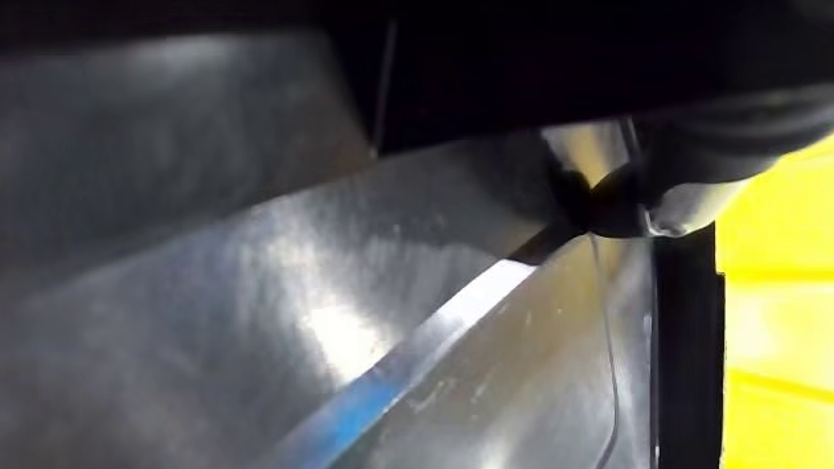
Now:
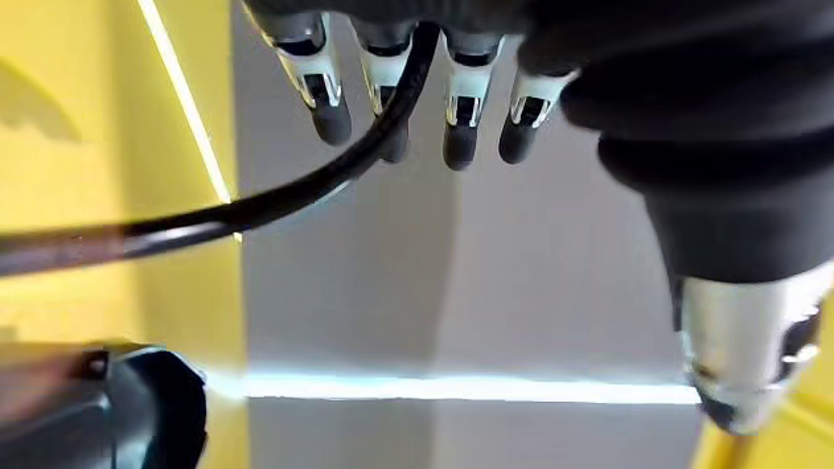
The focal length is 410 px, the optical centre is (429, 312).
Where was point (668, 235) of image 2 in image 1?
on the gripper
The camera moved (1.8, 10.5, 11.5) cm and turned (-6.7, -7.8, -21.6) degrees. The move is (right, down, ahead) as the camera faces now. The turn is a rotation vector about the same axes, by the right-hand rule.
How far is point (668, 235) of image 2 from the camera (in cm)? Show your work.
Same point in image 1: it moves with the camera, so can't triangulate
Depth: about 6.4 cm
